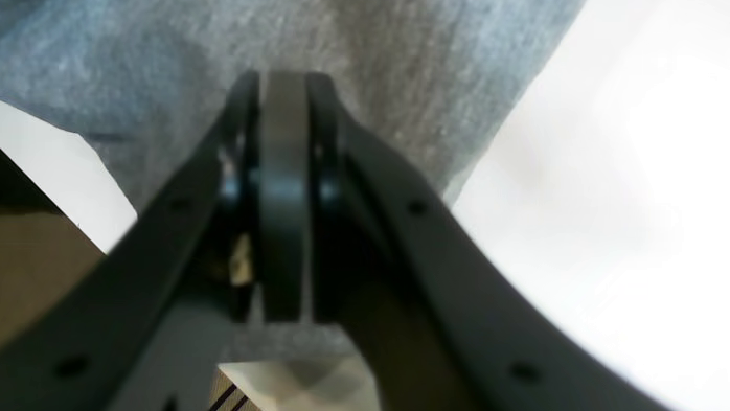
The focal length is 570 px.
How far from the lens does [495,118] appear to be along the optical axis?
19.5cm

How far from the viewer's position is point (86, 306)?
64mm

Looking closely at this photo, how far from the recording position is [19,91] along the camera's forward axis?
227 millimetres

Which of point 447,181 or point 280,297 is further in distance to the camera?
point 447,181

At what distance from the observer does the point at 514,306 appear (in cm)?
6.9

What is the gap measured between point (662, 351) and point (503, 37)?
0.110 meters

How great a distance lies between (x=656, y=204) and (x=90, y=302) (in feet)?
0.567

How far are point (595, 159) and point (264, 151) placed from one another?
0.437 feet

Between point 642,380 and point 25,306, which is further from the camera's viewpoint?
point 25,306

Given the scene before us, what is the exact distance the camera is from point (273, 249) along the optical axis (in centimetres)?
9.2

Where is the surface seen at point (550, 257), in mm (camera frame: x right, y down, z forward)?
(60, 17, 199)

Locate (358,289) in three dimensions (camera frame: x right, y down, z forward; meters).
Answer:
(-0.001, 0.013, 0.091)

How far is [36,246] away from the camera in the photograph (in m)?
1.316

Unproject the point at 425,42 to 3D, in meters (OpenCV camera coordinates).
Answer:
(0.020, -0.055, 0.194)

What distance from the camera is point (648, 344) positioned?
0.194m

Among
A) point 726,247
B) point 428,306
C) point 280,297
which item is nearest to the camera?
point 428,306

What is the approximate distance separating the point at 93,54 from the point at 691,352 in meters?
0.239

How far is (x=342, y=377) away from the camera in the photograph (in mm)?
228

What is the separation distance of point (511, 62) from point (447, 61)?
20 millimetres

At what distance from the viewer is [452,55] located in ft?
0.633

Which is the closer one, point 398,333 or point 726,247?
point 398,333

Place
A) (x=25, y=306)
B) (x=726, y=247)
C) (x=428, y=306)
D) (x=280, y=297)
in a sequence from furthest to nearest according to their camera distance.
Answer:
(x=25, y=306) → (x=726, y=247) → (x=280, y=297) → (x=428, y=306)
